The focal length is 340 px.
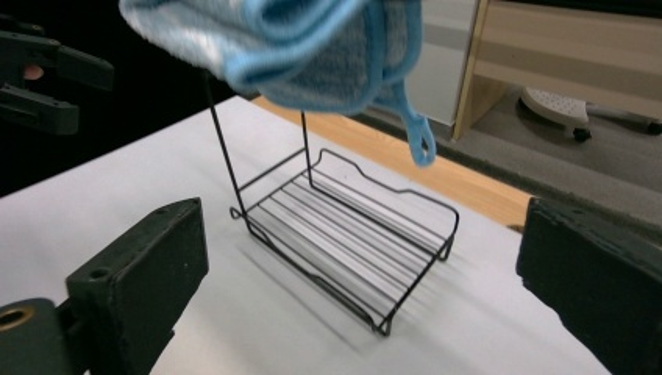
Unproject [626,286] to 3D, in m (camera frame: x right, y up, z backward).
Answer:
(0.055, -0.018, -0.062)

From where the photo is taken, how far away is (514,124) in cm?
165.4

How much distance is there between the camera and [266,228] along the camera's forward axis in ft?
1.326

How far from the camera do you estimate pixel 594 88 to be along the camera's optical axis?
1.130m

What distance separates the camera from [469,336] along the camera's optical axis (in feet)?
0.970

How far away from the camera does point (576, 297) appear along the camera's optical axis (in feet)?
0.240

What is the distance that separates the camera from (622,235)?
70 mm

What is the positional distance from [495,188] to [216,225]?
37.1 centimetres

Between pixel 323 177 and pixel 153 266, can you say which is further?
pixel 323 177

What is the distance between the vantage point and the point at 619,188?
4.194 feet

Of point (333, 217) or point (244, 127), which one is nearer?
point (333, 217)

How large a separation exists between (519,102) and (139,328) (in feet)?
6.831

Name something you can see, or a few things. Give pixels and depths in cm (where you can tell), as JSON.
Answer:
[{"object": "black wire rack", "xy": [344, 235]}, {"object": "blue cloth", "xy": [289, 47], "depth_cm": 13.3}]

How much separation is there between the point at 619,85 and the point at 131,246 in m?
1.440

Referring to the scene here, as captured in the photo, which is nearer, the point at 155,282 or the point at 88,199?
the point at 155,282

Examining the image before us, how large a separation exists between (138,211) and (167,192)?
4.4 centimetres

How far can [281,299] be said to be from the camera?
333 millimetres

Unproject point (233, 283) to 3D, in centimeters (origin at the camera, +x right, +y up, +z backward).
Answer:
(-10.0, -9.9, -34.9)
